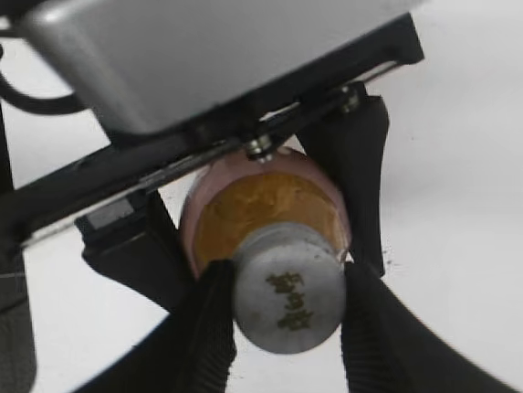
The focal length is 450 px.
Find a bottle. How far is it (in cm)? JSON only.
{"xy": [272, 217], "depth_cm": 12.8}
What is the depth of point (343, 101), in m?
0.140
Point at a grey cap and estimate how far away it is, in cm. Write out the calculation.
Location: (288, 301)
Endpoints: (289, 222), (289, 353)
Span in the image = 353 - 222 = 131 px
Physical span ≈ 3.2 cm
Depth = focal length × physical span / span in the image = 450 × 3.2 / 131 = 11.0 cm
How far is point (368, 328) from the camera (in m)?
0.089
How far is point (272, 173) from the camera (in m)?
0.134
